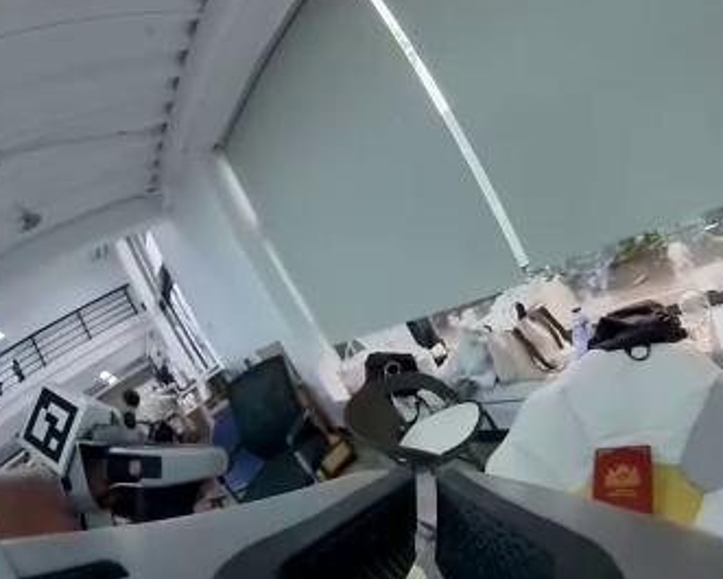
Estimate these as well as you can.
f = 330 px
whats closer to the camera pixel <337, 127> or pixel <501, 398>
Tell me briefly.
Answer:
Looks like pixel <501, 398>.
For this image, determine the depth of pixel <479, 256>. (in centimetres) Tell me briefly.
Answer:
Estimated at 140 cm.
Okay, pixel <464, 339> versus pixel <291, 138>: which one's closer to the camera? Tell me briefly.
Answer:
That would be pixel <464, 339>.
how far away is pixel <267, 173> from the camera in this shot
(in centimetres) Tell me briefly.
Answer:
Roughly 223 cm from the viewpoint.
